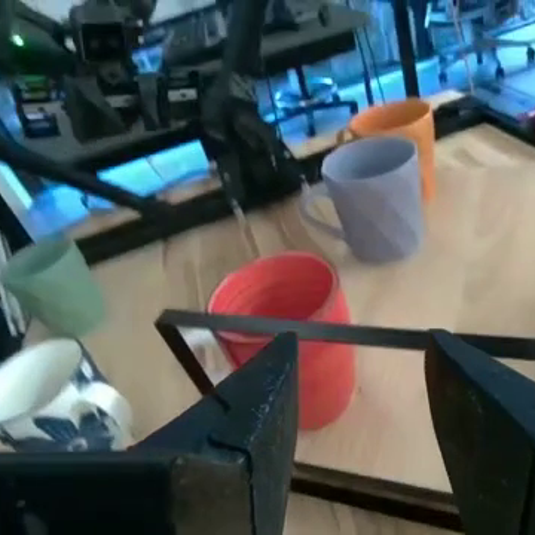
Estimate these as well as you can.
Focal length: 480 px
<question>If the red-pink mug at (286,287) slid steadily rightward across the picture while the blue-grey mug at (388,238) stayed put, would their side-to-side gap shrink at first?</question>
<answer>Yes</answer>
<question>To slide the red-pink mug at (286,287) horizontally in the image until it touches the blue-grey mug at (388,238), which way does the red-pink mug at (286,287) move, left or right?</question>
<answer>Right</answer>
